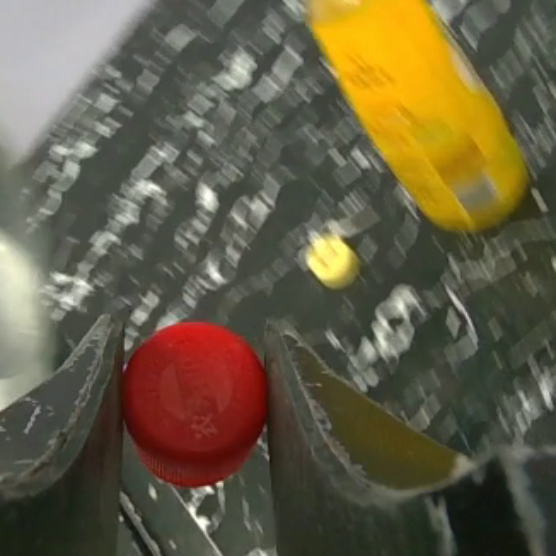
To list the yellow cap located at 330,260 ahead of the red cap located at 193,381 when naming things across the image from one edge to the other, which edge, left or right, do you begin at?

Right.

If this photo were rotated 90 degrees clockwise, would the yellow cap located at 330,260 end up above or below the red cap located at 193,381?

Below.

If told to leave out the wider object, which of the orange juice bottle located at 439,132 or the yellow cap located at 330,260 would you keep?

The yellow cap.

With the yellow cap located at 330,260 in the right hand and the orange juice bottle located at 439,132 in the left, each pinched across its width, which hand has the smaller gap between its fingers, right arm or left arm?

Right arm.

Treated as a south-up map, would the red cap located at 193,381 lie to the south of the orange juice bottle located at 439,132?

No.

